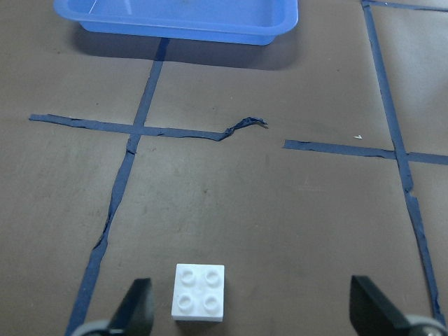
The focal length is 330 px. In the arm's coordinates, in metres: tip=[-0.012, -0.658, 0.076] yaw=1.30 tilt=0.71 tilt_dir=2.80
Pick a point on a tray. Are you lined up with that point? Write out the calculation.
Tray: pixel (162, 13)
Going straight down, the gripper lands at: (238, 313)
Error right in the image ≈ -0.079 m
Error up in the image ≈ 0.334 m
Image right, in the arm's axes = (cos(yaw), sin(yaw)) = (cos(1.30), sin(1.30)) = (0.267, 0.964)
Image up, in the arm's axes = (-sin(yaw), cos(yaw)) = (-0.964, 0.267)
Move = error right × image right + error up × image up = -0.079 × (0.267, 0.964) + 0.334 × (-0.964, 0.267) = (-0.343, 0.013) m
New position = tip + move = (-0.012, -0.658) + (-0.343, 0.013) = (-0.355, -0.645) m
Length of the move = √((-0.343)² + 0.013²) = 0.343 m
Lined up (within 0.02 m)? 0.343 ≥ 0.02, so no
